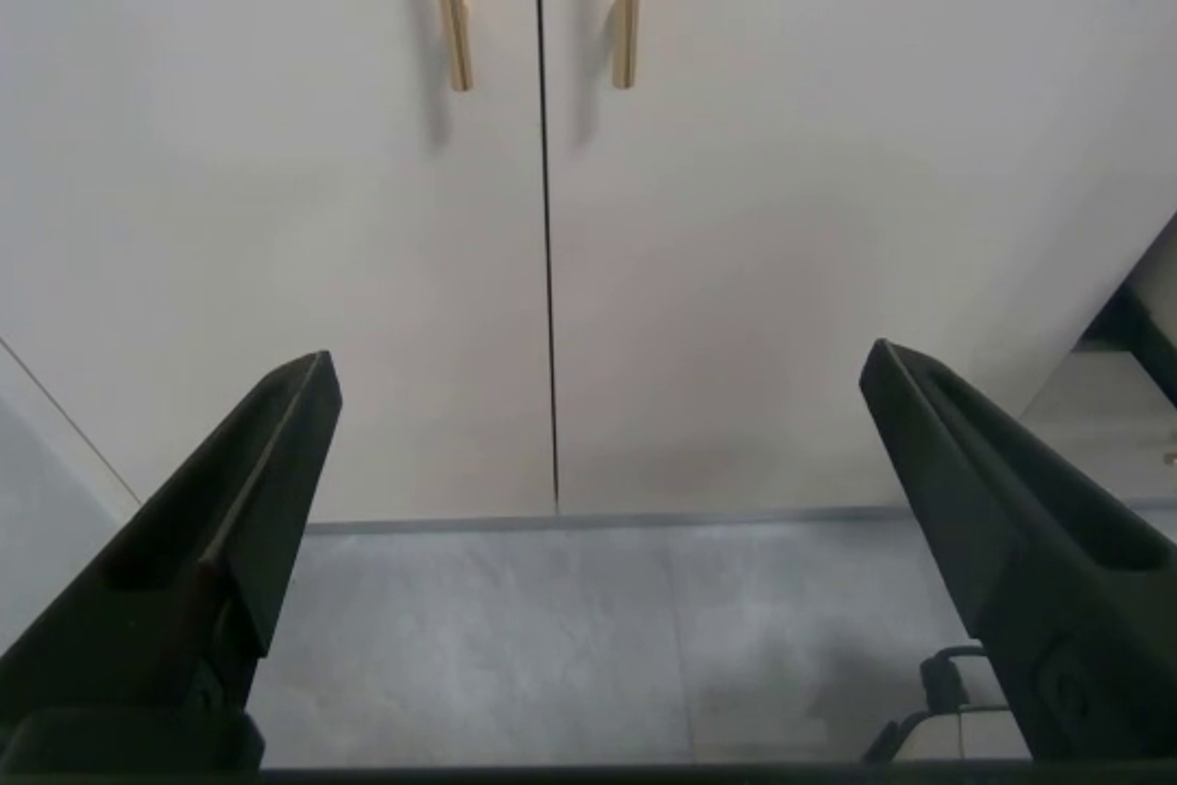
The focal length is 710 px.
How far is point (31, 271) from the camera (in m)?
0.437
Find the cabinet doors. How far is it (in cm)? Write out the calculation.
Location: (731, 260)
Endpoints: (552, 257), (1136, 257)
Size in the image = 1136 - 552 = 584 px
Physical size: about 39.1 cm
Distance from the camera = focal length * physical size / size in the image = 710 * 39.1 / 584 = 47.5 cm
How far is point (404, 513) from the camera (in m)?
0.657
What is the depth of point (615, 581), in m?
0.738
